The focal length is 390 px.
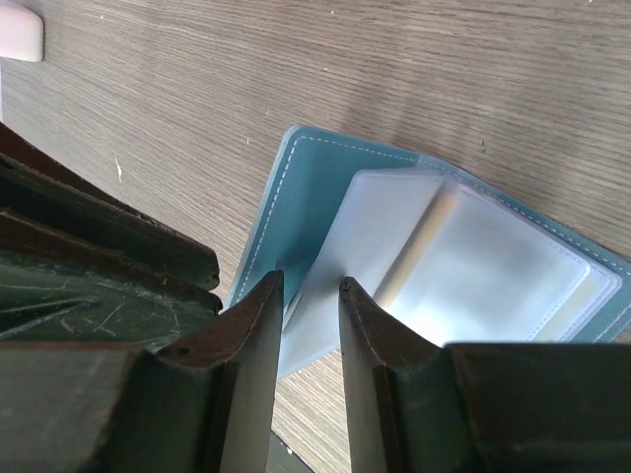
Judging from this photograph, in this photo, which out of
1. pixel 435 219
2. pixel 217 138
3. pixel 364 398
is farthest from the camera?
pixel 217 138

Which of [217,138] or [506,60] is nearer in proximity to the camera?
[506,60]

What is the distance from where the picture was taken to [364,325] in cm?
9.3

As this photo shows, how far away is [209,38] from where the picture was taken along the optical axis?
0.788 ft

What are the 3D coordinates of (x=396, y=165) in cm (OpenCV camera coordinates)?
(3.1, -2.8, 15.1)

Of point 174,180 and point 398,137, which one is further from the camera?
point 174,180

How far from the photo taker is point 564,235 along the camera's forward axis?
0.457ft

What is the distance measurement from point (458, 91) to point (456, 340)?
0.10 meters

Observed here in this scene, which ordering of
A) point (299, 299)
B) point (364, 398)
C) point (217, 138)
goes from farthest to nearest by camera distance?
1. point (217, 138)
2. point (299, 299)
3. point (364, 398)

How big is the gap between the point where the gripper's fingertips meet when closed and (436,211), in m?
0.06

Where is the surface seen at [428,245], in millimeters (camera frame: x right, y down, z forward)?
(48, 4, 167)

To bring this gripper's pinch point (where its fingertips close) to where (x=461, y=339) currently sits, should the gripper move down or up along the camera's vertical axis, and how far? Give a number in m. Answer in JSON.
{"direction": "down", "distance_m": 0.026}

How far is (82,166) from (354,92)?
0.32 metres

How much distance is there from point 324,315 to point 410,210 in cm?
5.6

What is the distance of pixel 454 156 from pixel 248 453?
0.13m

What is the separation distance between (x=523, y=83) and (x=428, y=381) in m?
0.14

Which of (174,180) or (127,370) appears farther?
(174,180)

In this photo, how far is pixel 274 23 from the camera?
0.21m

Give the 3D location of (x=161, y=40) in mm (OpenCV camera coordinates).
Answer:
(-110, -138, 271)

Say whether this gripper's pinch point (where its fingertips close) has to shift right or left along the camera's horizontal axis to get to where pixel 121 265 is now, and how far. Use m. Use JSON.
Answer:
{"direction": "left", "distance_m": 0.049}

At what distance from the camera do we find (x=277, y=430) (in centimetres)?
25.5

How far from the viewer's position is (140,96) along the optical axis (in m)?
0.30

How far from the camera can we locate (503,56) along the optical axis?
143 millimetres

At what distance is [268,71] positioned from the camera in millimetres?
215

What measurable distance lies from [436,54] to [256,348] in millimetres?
139

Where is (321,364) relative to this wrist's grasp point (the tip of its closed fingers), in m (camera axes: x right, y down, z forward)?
(0.006, 0.056, 0.073)

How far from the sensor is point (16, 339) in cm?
9.9
